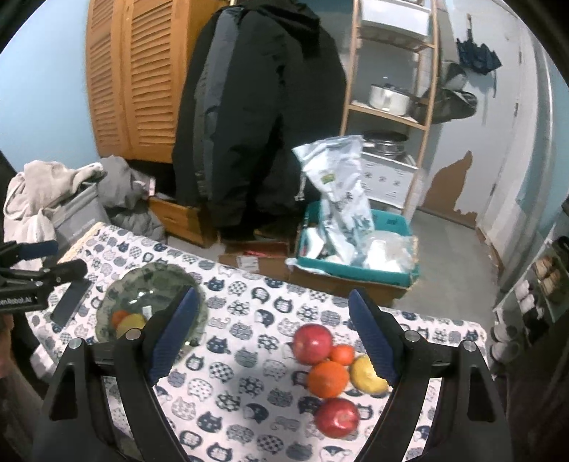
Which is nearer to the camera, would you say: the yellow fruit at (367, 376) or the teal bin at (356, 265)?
The yellow fruit
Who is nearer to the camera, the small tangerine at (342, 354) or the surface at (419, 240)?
The small tangerine at (342, 354)
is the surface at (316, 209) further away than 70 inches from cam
No
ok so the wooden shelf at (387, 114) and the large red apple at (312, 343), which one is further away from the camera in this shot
The wooden shelf
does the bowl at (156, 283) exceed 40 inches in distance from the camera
No
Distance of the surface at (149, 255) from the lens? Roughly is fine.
19 inches
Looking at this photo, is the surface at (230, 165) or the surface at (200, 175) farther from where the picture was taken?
The surface at (200, 175)
